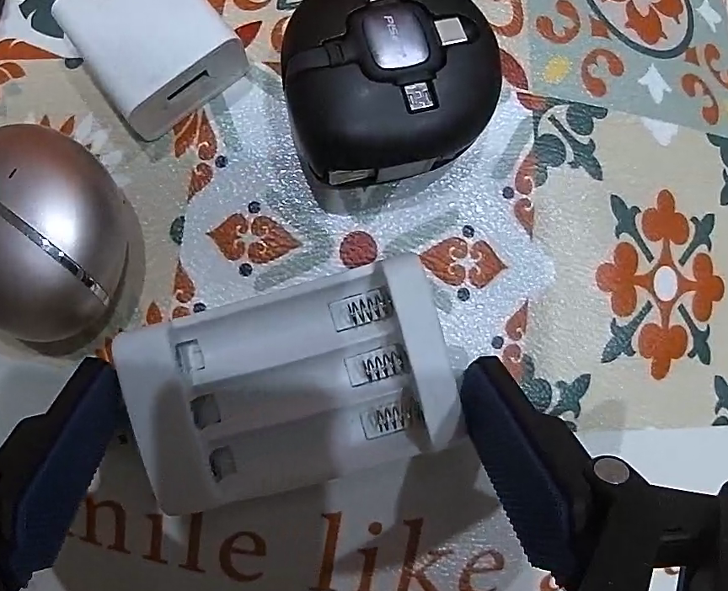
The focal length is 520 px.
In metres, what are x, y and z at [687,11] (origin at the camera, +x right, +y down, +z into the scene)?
(0.124, -0.096, 0.143)

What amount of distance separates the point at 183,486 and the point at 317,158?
0.266 feet

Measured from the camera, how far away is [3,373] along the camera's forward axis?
0.405 feet

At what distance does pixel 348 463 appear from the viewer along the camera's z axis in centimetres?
11.7

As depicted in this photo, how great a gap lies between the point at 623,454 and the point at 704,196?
0.082 metres

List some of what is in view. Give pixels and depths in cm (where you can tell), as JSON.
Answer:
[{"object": "metallic egg-shaped case", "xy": [36, 228], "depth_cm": 9.8}, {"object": "white battery charger", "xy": [289, 390], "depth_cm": 11.7}, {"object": "black cable reel", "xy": [389, 77]}, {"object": "white plug adapter", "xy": [155, 52], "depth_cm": 10.8}]

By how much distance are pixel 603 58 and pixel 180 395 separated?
15.4cm

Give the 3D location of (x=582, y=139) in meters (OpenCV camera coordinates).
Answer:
(0.065, -0.043, 0.136)

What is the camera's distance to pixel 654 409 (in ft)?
0.444

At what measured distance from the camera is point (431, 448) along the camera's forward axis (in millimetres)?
117

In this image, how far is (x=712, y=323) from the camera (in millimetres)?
137

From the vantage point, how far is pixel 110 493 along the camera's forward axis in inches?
4.91

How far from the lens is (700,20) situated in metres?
0.143

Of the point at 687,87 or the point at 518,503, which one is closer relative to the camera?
the point at 518,503

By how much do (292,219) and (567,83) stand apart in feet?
0.298

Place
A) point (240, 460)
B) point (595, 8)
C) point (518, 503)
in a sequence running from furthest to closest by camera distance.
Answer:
point (595, 8) > point (240, 460) > point (518, 503)

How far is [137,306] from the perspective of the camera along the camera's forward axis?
0.417ft
